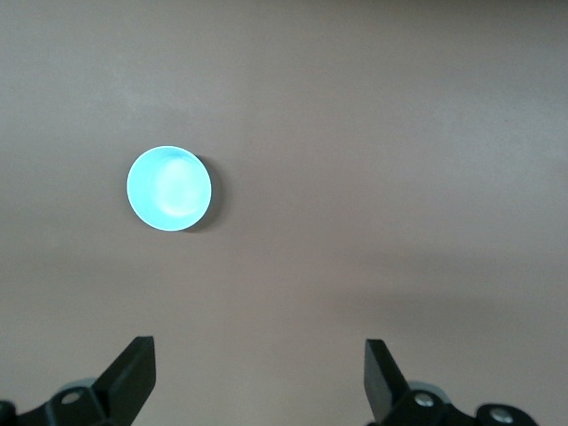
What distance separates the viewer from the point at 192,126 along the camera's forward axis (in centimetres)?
53.5

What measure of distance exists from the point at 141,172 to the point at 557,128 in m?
0.612

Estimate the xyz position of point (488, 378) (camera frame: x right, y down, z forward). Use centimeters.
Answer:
(33.3, 26.9, 57.5)

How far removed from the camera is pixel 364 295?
22.22 inches

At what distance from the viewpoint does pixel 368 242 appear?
1.815 feet

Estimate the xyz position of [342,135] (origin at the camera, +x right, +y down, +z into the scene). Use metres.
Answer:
(0.087, -0.115, 0.533)

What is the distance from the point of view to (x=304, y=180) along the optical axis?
0.543 meters

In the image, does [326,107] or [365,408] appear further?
[365,408]

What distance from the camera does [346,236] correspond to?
553 millimetres

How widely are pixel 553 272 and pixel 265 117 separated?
504 mm

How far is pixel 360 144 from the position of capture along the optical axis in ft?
1.752

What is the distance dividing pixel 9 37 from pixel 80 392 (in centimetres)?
61.5

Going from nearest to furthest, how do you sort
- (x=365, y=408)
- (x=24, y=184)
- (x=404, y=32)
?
(x=404, y=32) < (x=24, y=184) < (x=365, y=408)

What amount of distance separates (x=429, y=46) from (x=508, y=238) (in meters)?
0.313

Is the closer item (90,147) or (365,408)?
(90,147)

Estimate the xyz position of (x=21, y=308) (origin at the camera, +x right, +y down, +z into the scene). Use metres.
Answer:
(-0.425, 0.155, 0.580)

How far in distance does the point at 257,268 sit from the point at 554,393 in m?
0.523

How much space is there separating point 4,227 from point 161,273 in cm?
25.6

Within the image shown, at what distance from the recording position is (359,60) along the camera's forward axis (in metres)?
0.518

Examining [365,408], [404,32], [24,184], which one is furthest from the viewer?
[365,408]

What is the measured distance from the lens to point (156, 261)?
0.565 m

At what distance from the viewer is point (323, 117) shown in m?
0.530

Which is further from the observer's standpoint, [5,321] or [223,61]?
[5,321]
